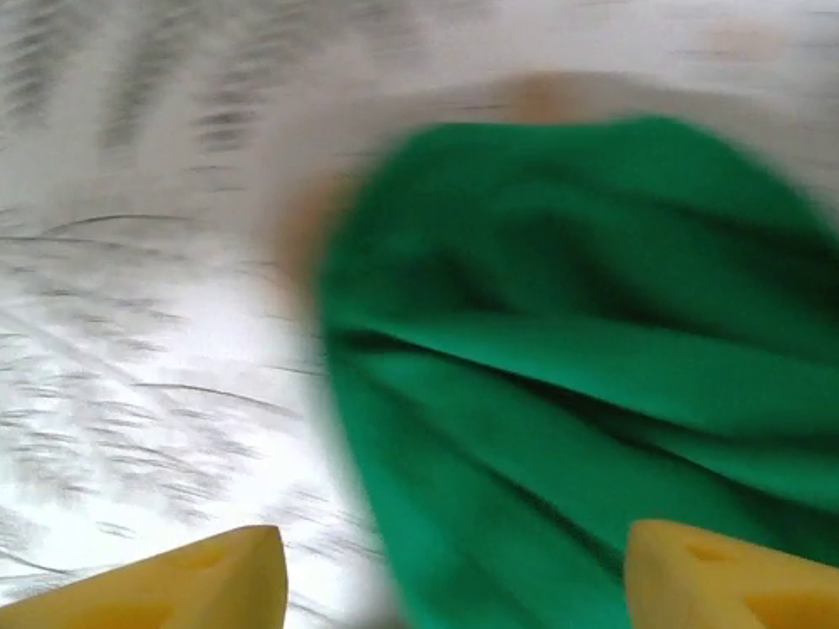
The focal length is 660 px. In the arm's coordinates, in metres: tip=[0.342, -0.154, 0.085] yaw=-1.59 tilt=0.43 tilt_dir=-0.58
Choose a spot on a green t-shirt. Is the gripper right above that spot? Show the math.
Green t-shirt: at (606, 413)
Where the gripper would land: (391, 439)
Offset right in the picture ≈ 0.050 m
Offset up in the picture ≈ 0.004 m
Picture right, in the arm's axes = (cos(yaw), sin(yaw)) = (cos(-1.59), sin(-1.59)) = (-0.019, -1.000)
Picture up, in the arm's axes = (-sin(yaw), cos(yaw)) = (1.000, -0.019)
Move = offset right × picture right + offset up × picture up = 0.050 × (-0.019, -1.000) + 0.004 × (1.000, -0.019) = (0.003, -0.050) m
Goal = tip + move = (0.342, -0.154) + (0.003, -0.050) = (0.345, -0.204) m
Length of the move = √(0.003² + (-0.050)²) = 0.050 m
Lined up (within 0.02 m)? 0.050 ≥ 0.02, so no
